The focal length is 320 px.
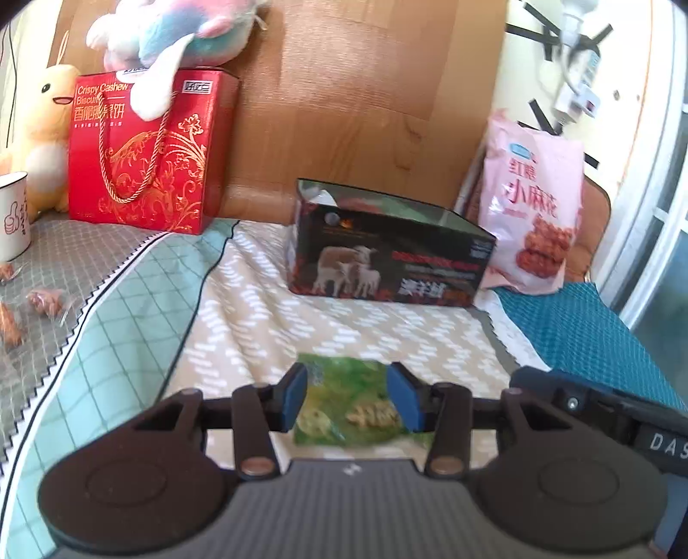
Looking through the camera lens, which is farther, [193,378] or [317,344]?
[317,344]

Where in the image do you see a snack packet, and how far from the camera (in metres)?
[352, 400], 0.184 metres

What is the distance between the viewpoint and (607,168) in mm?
475

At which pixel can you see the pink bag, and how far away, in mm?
(532, 202), 350 mm

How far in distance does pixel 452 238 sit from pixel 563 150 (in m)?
0.265

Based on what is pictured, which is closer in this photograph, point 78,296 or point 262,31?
point 78,296

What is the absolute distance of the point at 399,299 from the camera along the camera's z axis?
312mm

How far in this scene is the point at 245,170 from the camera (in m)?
0.419

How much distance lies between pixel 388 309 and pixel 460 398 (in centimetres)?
20.6

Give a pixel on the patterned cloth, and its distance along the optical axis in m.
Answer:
(267,310), 0.241 m

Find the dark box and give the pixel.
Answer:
[386, 258]

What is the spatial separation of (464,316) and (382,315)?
93mm

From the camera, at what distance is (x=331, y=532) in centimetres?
4.2

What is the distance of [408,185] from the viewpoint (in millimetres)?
464

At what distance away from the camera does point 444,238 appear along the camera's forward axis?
29.0 centimetres

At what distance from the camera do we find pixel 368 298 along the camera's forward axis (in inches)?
11.91

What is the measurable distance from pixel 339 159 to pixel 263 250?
190mm

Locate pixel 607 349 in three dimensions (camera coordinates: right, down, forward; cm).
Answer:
(34.1, 7.2, 32.2)

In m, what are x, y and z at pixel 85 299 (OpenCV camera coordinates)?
(-0.206, 0.003, 0.184)

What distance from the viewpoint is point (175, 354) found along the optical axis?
183 millimetres

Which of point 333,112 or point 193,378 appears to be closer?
point 193,378
